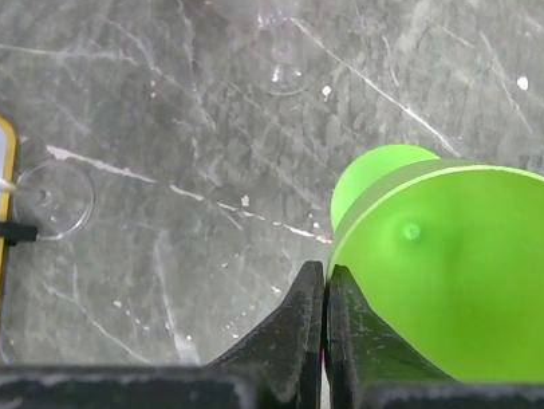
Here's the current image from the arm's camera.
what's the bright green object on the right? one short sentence It's a green cup or goblet-like vessel.
Tell me the distance from the viewpoint to the spot at pixel 328,272. In centimetres, please. Digits only. 13.4
How far do you reckon the spot at pixel 496,294 is from the spot at pixel 188,20? In centimetres, please. Digits only. 37.2
Quick one: depth of the green bowl @ 496,290? In centimetres, please. Digits only. 17.9
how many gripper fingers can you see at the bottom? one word Two
delta depth the spot at pixel 330,54 vs the spot at pixel 496,294? In centimetres, please. Digits only. 25.6
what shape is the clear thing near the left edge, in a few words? round, like a disc
